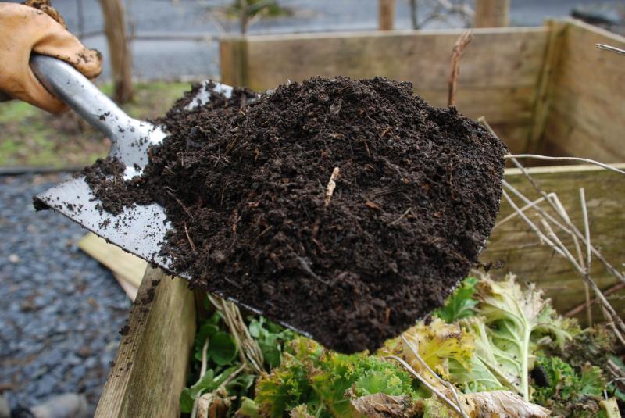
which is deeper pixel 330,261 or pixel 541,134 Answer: It would be pixel 541,134.
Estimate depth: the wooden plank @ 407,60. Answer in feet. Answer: Approximately 6.6 feet.
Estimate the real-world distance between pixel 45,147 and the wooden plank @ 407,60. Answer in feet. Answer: Approximately 4.8 feet.
